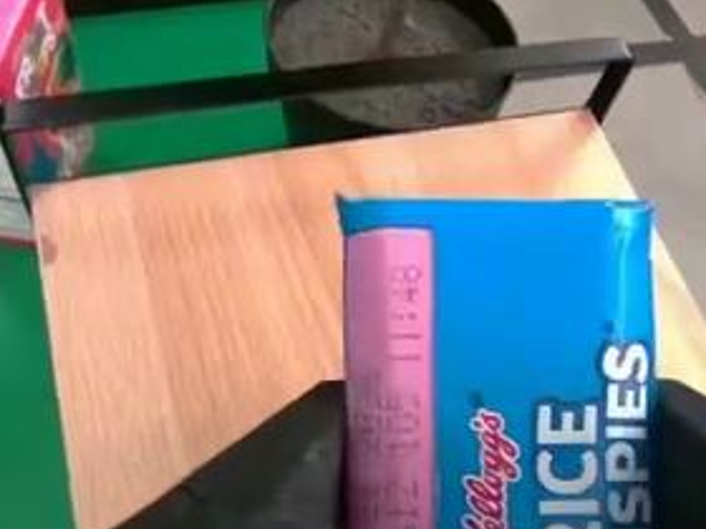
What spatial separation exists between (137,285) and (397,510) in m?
0.169

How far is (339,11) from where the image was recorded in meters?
0.411

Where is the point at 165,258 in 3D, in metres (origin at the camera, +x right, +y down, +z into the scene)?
(-0.055, -0.002, 0.251)

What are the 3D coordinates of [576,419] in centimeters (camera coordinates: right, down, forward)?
(2.6, 1.8, 9.2)

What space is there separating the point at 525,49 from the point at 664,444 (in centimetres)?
20.3

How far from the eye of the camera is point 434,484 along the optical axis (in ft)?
0.302

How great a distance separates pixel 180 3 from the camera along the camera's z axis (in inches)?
20.48

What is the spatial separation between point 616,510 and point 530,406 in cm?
1.5

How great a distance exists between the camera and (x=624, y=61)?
0.926ft

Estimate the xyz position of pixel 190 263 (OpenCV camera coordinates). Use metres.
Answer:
(-0.048, 0.000, 0.252)

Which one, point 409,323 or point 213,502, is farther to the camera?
point 409,323

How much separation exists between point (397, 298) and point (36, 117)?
0.560 ft

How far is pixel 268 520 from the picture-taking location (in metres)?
0.071

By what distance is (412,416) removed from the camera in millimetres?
93

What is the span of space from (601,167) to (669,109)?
5.104ft

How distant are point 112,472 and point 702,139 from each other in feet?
5.513

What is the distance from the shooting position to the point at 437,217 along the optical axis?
0.097 metres

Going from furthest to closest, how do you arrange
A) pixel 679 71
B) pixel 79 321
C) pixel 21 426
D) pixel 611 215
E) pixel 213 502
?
pixel 679 71 → pixel 21 426 → pixel 79 321 → pixel 611 215 → pixel 213 502

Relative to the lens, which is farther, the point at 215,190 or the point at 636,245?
the point at 215,190

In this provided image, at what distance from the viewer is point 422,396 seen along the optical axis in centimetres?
9.4

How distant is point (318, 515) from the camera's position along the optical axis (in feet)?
0.280

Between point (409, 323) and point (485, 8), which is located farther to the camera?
point (485, 8)

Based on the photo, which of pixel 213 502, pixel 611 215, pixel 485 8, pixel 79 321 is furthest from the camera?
pixel 485 8
